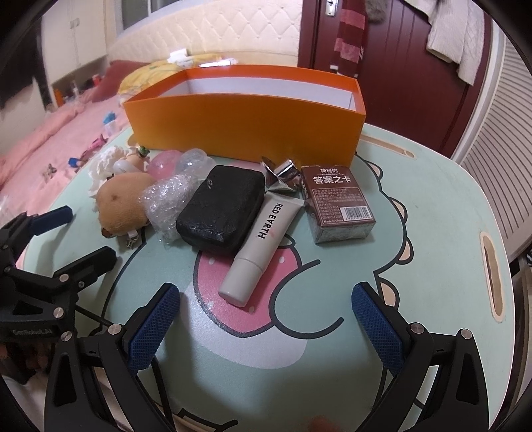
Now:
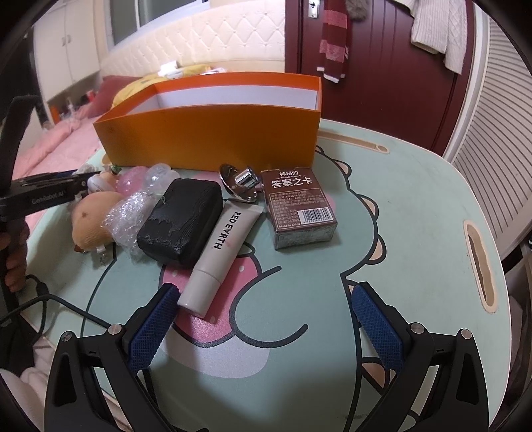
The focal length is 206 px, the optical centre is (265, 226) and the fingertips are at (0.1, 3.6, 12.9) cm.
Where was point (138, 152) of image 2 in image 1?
[169, 136]
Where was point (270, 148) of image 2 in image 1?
[312, 143]
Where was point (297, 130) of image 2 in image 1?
[338, 129]
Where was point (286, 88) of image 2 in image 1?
[321, 86]
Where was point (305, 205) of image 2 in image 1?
[347, 203]
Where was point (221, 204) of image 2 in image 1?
[262, 195]
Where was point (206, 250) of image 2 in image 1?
[250, 238]
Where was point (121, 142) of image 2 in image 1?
[152, 124]
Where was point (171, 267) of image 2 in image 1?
[208, 253]
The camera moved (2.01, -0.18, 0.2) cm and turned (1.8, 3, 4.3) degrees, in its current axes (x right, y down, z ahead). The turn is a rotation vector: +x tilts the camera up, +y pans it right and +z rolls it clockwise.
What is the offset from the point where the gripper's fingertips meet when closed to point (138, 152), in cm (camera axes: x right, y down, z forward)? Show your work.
Same point in image 1: (169, 136)
Lens distortion: too large to triangulate
Estimated depth: about 17.3 cm
Right of the camera: about -13.2 cm
Down from the camera: about -7.6 cm
Offset = (right, down, depth) - fingertips = (-13.2, -7.6, 17.3) - (0.1, 3.6, 12.9) = (-13.3, -11.2, 4.4) cm
Between the fingers? no
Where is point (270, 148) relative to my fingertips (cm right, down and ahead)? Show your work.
Same point in image 1: (312, 143)
Lens distortion: too large to triangulate
Estimated depth: about 15.0 cm
Right of the camera: about 0.4 cm
Down from the camera: about -6.0 cm
Offset = (right, down, depth) - fingertips = (0.4, -6.0, 15.0) - (0.1, 3.6, 12.9) = (0.3, -9.6, 2.1) cm
Between the fingers? no
